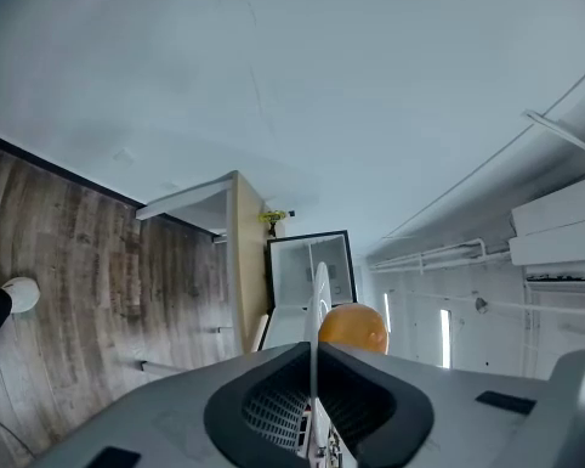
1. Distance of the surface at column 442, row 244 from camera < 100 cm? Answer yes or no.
no
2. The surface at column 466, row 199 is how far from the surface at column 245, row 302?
194.2 cm
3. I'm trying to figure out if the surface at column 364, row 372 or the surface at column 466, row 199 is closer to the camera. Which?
the surface at column 364, row 372
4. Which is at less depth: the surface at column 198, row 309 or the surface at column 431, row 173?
the surface at column 431, row 173
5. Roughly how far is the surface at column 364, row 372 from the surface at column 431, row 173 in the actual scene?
123.3 cm
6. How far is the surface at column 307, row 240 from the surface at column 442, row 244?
297.4 cm
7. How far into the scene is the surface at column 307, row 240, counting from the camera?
102.7 cm
